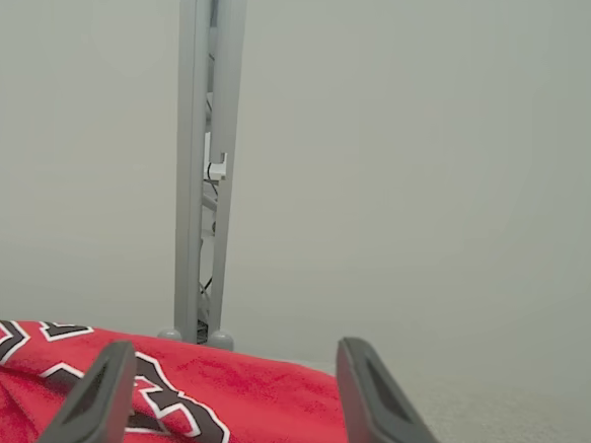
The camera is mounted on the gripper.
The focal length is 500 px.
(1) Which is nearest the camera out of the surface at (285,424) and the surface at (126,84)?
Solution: the surface at (285,424)
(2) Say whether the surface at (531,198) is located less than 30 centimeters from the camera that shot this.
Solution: nope
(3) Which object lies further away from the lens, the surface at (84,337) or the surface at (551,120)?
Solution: the surface at (551,120)
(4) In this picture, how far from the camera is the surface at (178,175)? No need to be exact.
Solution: 65 centimeters
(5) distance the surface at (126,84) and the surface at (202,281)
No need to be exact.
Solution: 27 centimeters
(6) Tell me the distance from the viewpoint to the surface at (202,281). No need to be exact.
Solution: 70 centimeters
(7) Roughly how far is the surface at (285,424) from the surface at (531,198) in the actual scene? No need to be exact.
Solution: 54 centimeters
